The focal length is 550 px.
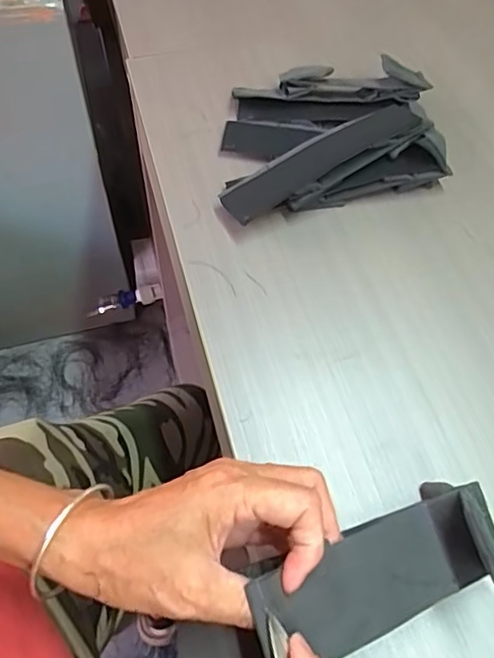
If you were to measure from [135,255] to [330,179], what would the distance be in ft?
2.447

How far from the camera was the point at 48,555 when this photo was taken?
270 mm

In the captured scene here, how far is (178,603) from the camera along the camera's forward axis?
0.838ft

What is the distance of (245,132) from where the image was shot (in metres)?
0.511

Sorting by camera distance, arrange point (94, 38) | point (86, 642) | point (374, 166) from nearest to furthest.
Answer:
point (86, 642)
point (374, 166)
point (94, 38)

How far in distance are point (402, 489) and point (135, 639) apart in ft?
2.560

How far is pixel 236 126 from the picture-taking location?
51.5 centimetres

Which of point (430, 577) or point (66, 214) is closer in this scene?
point (430, 577)

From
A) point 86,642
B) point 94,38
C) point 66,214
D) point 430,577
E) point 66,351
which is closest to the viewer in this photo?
point 430,577

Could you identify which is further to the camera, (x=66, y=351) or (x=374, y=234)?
(x=66, y=351)

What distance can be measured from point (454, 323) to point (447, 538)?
7.65 inches

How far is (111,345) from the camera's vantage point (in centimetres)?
124.1

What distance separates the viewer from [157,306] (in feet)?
4.114

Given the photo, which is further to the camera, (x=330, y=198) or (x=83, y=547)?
(x=330, y=198)

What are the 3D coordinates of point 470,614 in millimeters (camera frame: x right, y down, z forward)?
(130, 164, 335)

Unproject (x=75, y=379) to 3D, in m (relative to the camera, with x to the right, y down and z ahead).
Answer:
(-0.364, 0.104, 1.205)

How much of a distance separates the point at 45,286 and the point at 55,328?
12.2cm

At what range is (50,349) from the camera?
48.34 inches

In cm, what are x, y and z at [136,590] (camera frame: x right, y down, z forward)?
(-4.8, 11.4, 25.8)

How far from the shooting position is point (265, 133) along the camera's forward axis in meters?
0.508

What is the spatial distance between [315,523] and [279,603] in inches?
1.49

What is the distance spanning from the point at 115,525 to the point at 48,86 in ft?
2.152

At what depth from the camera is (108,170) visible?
4.545 ft
